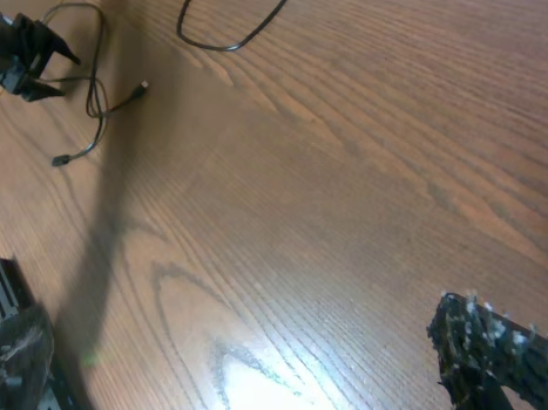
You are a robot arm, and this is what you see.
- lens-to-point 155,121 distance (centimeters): 47.4
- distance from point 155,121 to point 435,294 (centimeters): 36.9
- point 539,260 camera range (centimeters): 27.4
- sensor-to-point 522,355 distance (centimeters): 7.5
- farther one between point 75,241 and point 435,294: point 75,241
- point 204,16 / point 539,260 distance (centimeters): 44.7
